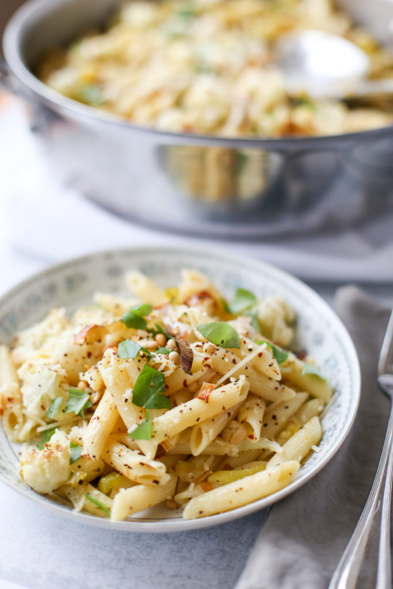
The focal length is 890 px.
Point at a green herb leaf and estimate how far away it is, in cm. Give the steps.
Position in the image: (220, 334)
Endpoints: (197, 325), (240, 341)
Size in the image = sqrt((240 - 197)^2 + (341 - 325)^2) = 46 px
Actual size ≈ 2.0 cm
Depth = focal length * actual size / size in the image = 890 * 2.0 / 46 = 38.7 cm
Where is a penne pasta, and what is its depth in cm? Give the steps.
Position in the image: (241, 492)
Endpoints: (183, 514), (298, 466)
Size in the image = sqrt((298 - 183)^2 + (514 - 466)^2) = 125 px
Actual size ≈ 5.1 cm
Depth = focal length * actual size / size in the image = 890 * 5.1 / 125 = 36.3 cm
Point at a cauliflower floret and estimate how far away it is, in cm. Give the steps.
Position in the image: (48, 465)
Endpoints: (31, 488), (67, 436)
Size in the image = sqrt((67 - 31)^2 + (488 - 436)^2) = 63 px
Actual size ≈ 2.5 cm
Depth = focal length * actual size / size in the image = 890 * 2.5 / 63 = 35.3 cm
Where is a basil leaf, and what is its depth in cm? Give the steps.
Position in the image: (148, 386)
Endpoints: (140, 406), (155, 368)
Size in the image = sqrt((155 - 140)^2 + (406 - 368)^2) = 41 px
Actual size ≈ 1.7 cm
Depth = focal length * actual size / size in the image = 890 * 1.7 / 41 = 36.9 cm
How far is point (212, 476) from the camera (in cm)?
37.9
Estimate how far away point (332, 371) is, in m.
0.427
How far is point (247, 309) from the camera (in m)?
0.455
